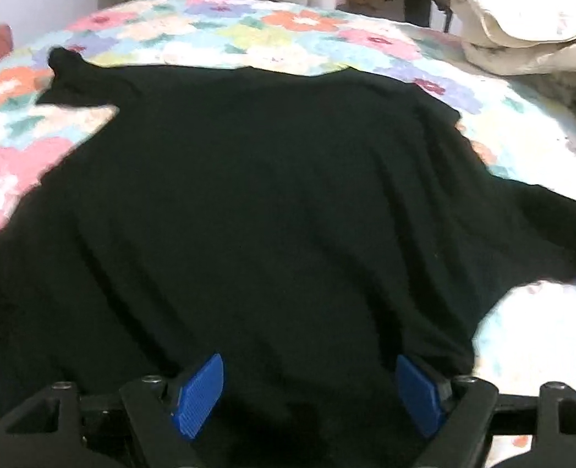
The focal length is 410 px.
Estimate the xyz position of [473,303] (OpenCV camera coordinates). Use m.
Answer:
(0.115, 0.042, 0.234)

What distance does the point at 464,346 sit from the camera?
21.0 cm

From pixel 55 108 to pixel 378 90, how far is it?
369 millimetres

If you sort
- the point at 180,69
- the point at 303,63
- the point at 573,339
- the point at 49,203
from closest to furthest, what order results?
1. the point at 573,339
2. the point at 49,203
3. the point at 180,69
4. the point at 303,63

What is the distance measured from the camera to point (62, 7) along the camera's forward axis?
1.070 metres

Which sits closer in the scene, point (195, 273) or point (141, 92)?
point (195, 273)

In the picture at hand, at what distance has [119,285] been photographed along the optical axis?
21.8 cm

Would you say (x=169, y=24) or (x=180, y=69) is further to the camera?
(x=169, y=24)

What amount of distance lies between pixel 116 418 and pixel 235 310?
131 millimetres

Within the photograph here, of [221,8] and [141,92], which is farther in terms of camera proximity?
[221,8]

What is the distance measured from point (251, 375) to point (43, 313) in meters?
0.123

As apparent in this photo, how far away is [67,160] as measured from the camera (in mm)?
302

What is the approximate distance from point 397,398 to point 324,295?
72 mm

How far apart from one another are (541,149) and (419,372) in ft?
1.437

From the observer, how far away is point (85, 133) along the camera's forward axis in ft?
1.179

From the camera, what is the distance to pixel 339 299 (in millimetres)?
230

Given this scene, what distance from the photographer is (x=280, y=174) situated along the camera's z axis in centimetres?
31.0

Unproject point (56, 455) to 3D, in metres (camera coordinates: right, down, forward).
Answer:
(-0.042, 0.039, 0.057)

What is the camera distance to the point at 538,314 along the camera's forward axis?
240mm

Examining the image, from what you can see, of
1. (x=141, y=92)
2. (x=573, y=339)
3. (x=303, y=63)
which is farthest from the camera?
(x=303, y=63)

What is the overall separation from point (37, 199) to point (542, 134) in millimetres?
573

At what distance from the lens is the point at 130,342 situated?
19.7 cm

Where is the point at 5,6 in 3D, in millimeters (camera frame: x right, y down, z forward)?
(-806, -663, 829)
